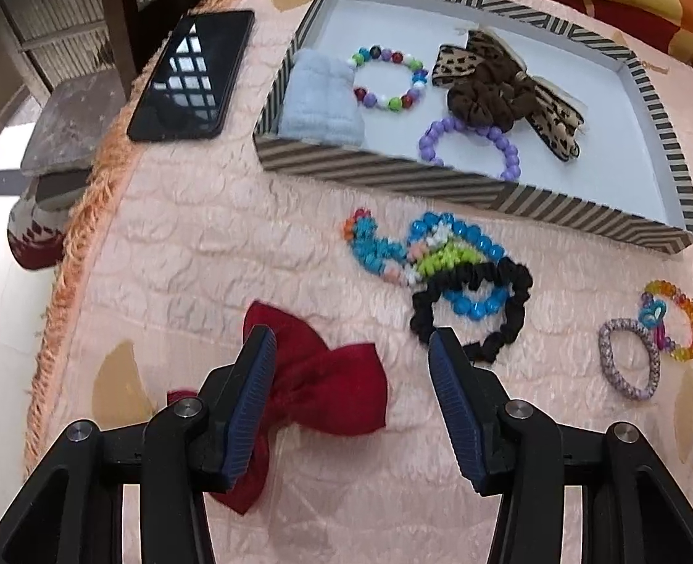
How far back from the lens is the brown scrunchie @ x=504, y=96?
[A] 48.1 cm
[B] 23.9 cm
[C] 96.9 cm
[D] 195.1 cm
B
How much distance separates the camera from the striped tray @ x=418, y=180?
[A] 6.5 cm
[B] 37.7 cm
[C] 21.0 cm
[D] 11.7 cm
C
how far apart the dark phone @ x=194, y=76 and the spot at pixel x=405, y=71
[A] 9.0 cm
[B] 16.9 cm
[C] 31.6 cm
B
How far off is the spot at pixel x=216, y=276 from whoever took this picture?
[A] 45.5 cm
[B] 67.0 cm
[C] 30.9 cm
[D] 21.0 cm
D
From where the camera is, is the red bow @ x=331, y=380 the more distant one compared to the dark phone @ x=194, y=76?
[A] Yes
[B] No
B
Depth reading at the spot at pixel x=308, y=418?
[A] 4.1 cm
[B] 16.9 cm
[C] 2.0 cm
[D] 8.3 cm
B
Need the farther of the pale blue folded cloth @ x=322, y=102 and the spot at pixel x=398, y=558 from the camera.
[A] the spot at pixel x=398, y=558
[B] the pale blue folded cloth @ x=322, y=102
B
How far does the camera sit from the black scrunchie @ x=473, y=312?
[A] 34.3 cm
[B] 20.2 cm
B
